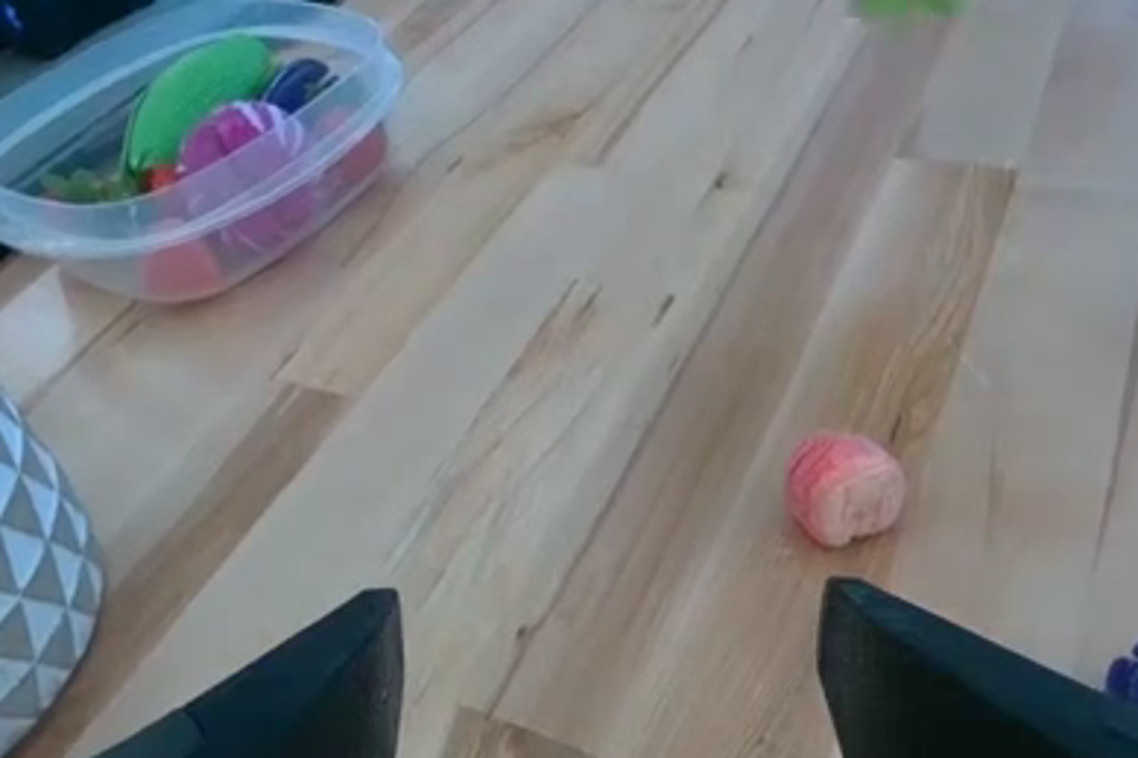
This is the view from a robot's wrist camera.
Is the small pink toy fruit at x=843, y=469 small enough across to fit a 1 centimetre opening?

no

